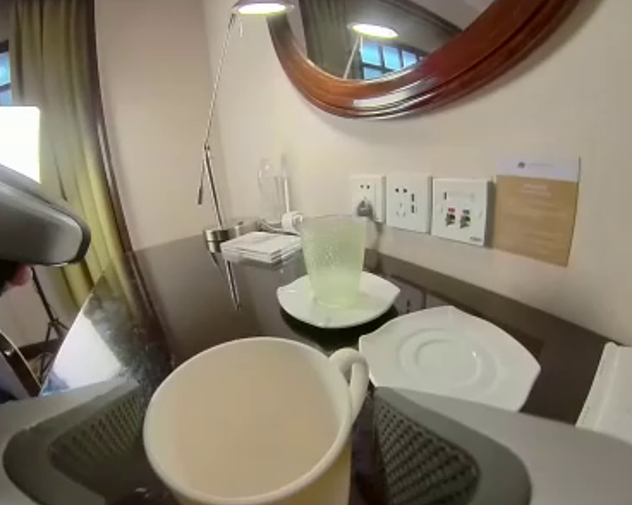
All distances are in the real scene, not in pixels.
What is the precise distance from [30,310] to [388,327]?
2.02 meters

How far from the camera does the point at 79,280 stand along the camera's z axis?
3.457 feet

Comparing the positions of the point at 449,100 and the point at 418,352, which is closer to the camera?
the point at 418,352

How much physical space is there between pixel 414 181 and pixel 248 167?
805 mm

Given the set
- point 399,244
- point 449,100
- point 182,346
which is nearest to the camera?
point 182,346

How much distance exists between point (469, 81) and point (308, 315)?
349mm

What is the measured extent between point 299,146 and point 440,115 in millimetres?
412

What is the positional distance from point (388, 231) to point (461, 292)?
0.18 m

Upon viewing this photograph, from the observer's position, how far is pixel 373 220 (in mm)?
513

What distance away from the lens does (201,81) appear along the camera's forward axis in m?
1.13

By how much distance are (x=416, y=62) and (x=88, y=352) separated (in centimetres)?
60.1

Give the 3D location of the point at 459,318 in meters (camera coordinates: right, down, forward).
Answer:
(0.153, 0.068, 0.262)

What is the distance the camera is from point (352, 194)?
54.6 centimetres

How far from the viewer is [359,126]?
0.48 meters

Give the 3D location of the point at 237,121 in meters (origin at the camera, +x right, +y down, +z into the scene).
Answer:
(-0.319, -0.574, 1.011)

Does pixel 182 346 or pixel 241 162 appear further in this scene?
pixel 241 162

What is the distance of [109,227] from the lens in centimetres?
103.9

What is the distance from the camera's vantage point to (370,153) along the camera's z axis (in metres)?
0.48

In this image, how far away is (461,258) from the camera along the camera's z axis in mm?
377

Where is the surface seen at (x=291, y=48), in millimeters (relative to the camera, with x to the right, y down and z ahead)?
(-41, -510, 554)

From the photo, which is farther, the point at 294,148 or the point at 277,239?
the point at 294,148

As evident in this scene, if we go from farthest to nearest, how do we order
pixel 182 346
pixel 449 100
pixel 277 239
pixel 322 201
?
pixel 322 201, pixel 277 239, pixel 449 100, pixel 182 346

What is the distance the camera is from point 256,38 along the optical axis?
0.70 meters
